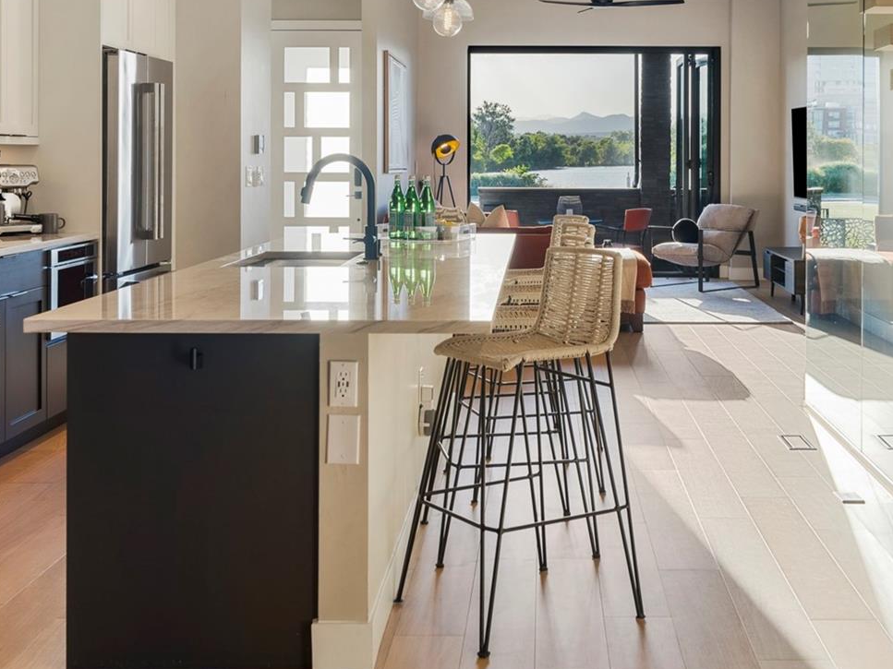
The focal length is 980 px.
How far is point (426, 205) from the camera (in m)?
4.398
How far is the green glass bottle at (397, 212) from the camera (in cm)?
417.2
